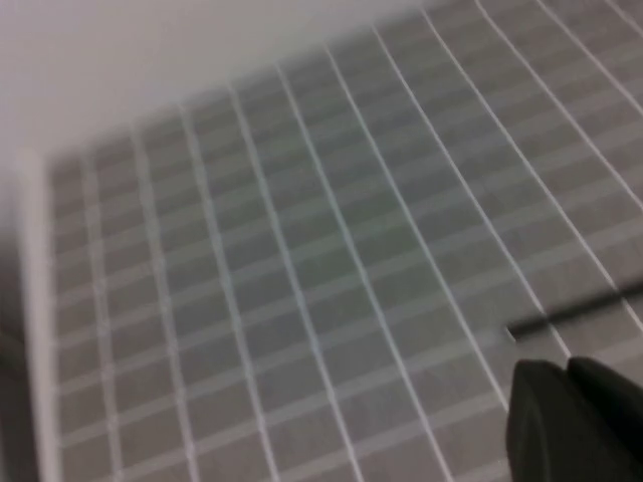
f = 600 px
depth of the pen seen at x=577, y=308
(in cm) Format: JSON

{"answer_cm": 40.1}

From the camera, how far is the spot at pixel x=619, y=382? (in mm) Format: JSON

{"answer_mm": 100}

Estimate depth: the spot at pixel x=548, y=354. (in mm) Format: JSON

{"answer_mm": 387}

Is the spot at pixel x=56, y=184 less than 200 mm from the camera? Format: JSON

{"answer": false}

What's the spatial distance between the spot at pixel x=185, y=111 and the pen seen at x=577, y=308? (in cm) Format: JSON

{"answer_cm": 36.4}

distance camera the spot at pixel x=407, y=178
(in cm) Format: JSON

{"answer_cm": 48.0}

